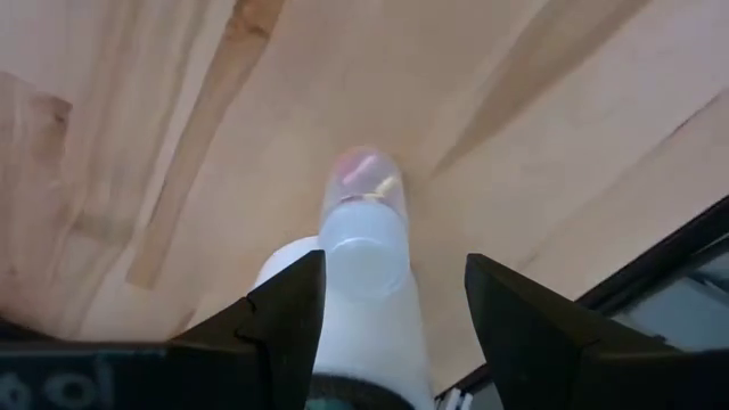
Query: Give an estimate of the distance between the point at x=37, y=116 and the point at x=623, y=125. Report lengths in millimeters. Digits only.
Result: 261
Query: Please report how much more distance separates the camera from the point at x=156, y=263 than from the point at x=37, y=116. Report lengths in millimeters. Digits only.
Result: 49
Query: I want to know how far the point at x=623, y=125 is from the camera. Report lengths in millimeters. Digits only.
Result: 163
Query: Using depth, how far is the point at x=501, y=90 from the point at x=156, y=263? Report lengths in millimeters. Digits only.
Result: 203
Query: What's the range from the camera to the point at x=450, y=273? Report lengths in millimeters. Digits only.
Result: 214
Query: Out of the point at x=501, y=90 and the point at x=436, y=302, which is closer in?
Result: point at x=501, y=90
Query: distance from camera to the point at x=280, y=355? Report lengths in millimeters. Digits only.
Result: 71
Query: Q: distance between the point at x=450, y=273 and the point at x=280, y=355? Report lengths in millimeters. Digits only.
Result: 157
